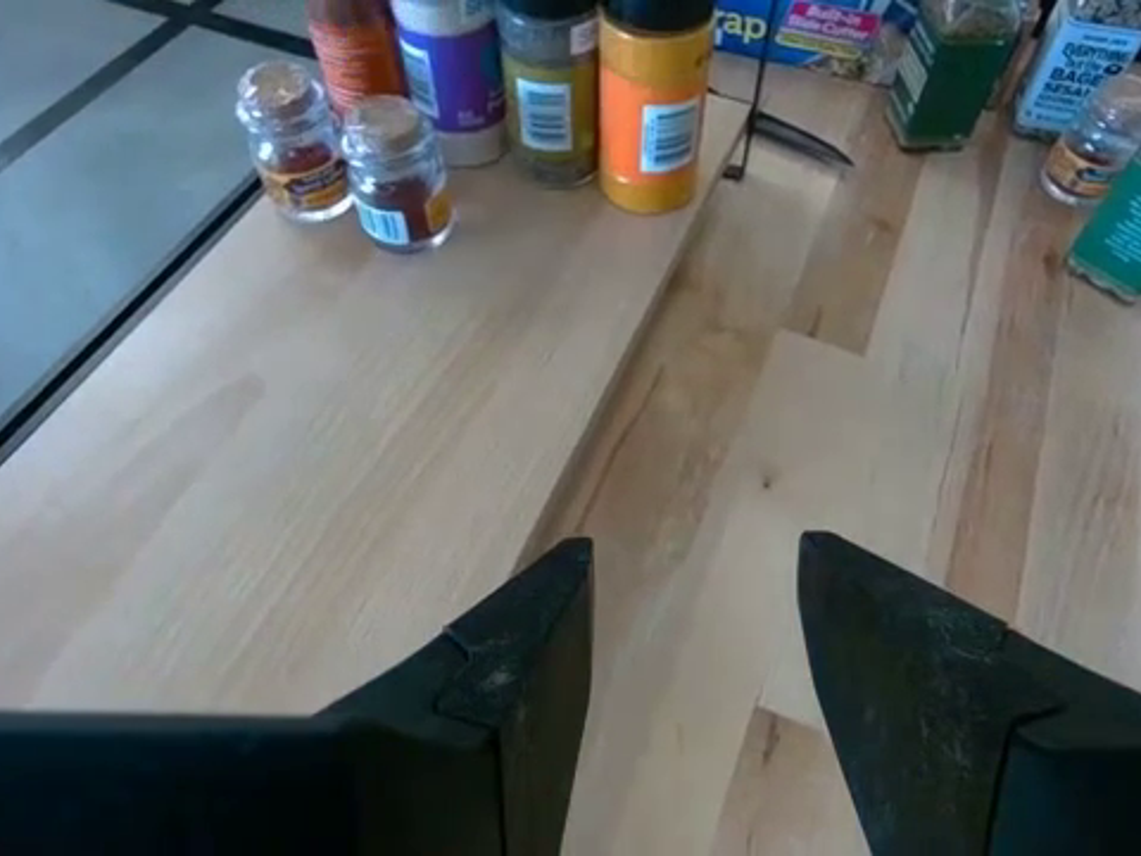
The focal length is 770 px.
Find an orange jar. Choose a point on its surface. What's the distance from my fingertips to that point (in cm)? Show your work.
Where the fingertips would meet: pixel (689, 570), depth ≈ 11.0 cm
Orange jar: pixel (669, 67), depth ≈ 30.1 cm
Ahead = object depth - fingertip depth = 30.1 - 11.0 = 19.1 cm
Right of the fingertips ≈ 1.0 cm
Down from the fingertips ≈ -16.3 cm
Total distance = √(ahead² + right² + down²) = √(19.1² + 1.0² + (-16.3)²) = 25.1 cm
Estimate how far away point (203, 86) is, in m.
1.81
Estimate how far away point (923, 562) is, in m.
0.32
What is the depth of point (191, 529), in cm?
27.3
